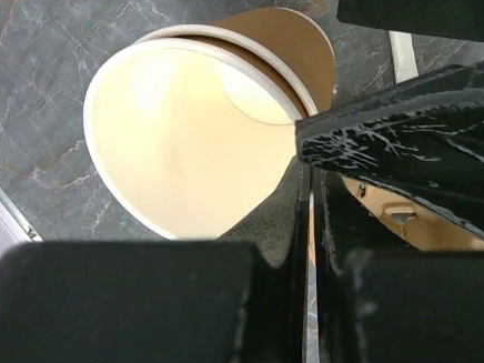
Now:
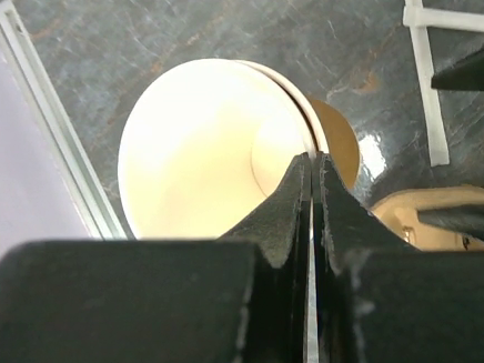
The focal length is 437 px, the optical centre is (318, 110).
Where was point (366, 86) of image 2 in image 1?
[312, 7]
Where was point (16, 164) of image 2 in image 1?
out of view
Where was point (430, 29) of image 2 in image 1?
out of view
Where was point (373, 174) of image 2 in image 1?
hidden
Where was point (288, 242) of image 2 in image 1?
on the gripper
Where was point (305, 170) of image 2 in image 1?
on the gripper
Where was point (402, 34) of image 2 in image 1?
out of view
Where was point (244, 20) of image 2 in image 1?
out of view
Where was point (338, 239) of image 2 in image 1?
on the gripper
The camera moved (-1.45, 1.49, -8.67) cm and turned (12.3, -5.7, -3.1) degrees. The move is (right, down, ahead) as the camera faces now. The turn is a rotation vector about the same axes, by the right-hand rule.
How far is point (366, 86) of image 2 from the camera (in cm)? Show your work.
In image 1: (312, 7)
Lens distortion: small
Without the rotation = (312, 7) rotated by (-12.3, 5.7, 3.1) degrees = (358, 103)
Shift in y = 103 - 86 = 17 px
Pixels from centre = 103 - 110 = -7 px
Depth = (focal length × move down - pixels from centre × move ahead) / shift = (437 × 1.49 - (-7) × (-8.67)) / 17 = (651.13 - 60.69) / 17 = 590.44 / 17 = 34.7 cm
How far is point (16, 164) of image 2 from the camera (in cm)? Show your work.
In image 1: out of view, so can't triangulate
Depth by eye ≈ 41.0 cm
